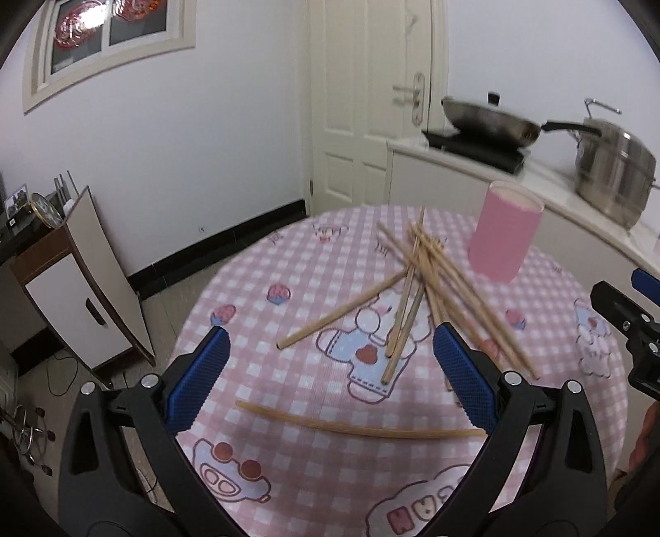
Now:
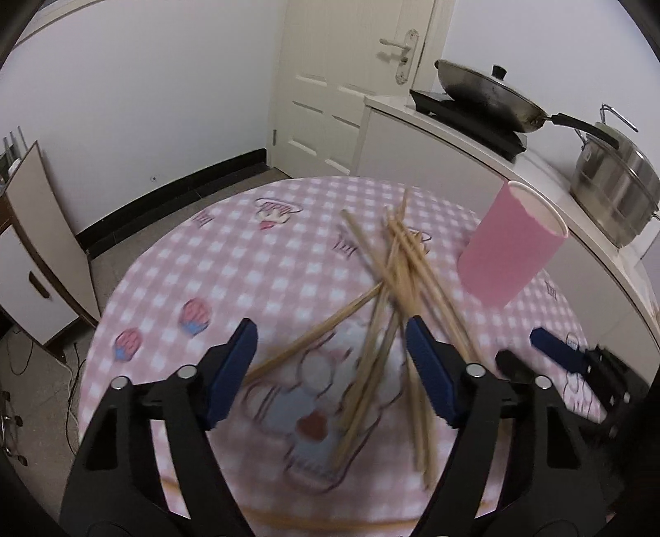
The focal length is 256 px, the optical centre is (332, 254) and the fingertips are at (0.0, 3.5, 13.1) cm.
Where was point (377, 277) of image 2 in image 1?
[406, 264]
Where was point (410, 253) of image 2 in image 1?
[428, 246]
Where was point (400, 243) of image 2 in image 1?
[420, 240]
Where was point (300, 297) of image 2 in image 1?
[353, 279]
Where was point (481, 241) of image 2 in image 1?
[481, 233]
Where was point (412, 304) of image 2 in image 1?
[432, 278]
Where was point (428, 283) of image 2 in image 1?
[444, 266]
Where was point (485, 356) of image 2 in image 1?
[495, 312]
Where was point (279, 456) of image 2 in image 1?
[343, 375]
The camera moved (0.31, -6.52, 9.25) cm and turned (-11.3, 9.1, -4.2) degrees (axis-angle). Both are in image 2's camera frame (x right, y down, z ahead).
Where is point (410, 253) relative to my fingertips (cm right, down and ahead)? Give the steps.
Match in image 1: (428, 246)
Lens distortion: small
Without the rotation = (428, 246) rotated by (11.3, -9.1, 4.2) degrees = (388, 201)
Parallax in y = 201 - 253 = -52 px
Pixels from centre = 201 - 254 = -53 px
Depth = (focal length * move down - pixels from centre * move ahead) / parallax = (256 * (-6.52) - (-53) * 9.25) / (-52) = (-1669.12 - (-490.25)) / (-52) = -1178.87 / (-52) = 22.7 cm
Right of the camera ≈ 7.2 cm
Down from the camera ≈ -0.1 cm
From the fingertips = (right, down, depth) - fingertips = (7.2, -0.1, 22.7) - (0.0, 3.5, 13.1) = (7.2, -3.6, 9.6) cm
Would the fingertips close on that exact spot? no
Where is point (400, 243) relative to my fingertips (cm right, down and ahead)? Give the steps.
Match in image 1: (420, 240)
Lens distortion: small
Without the rotation = (420, 240) rotated by (11.3, -9.1, 4.2) degrees = (381, 195)
Parallax in y = 195 - 243 = -48 px
Pixels from centre = 195 - 254 = -59 px
Depth = (focal length * move down - pixels from centre * move ahead) / parallax = (256 * (-6.52) - (-59) * 9.25) / (-48) = (-1669.12 - (-545.75)) / (-48) = -1123.37 / (-48) = 23.4 cm
Right of the camera ≈ 6.4 cm
Down from the camera ≈ -1.1 cm
From the fingertips = (right, down, depth) - fingertips = (6.4, -1.1, 23.4) - (0.0, 3.5, 13.1) = (6.4, -4.6, 10.3) cm
Would the fingertips close on that exact spot? no
